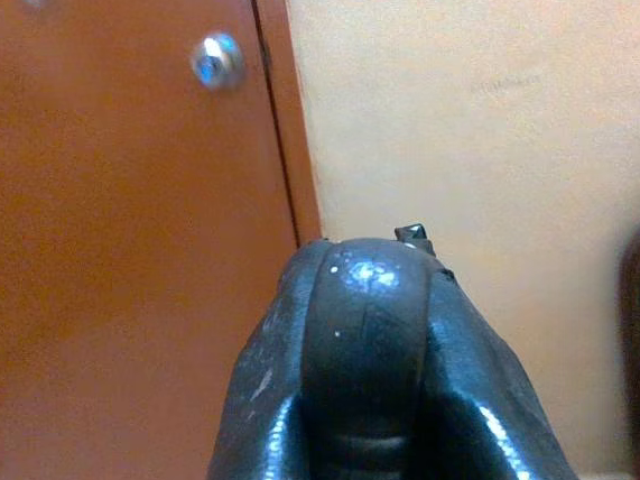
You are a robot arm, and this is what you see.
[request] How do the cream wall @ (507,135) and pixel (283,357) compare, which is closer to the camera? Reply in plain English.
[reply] Checking the cream wall @ (507,135) against pixel (283,357), the one with less depth is pixel (283,357).
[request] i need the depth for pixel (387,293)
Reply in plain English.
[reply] Pixel (387,293) lies at roughly 2.4 in from the camera.
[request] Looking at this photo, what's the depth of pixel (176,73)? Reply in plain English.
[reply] The z-distance from the camera to pixel (176,73) is 21.8 in.
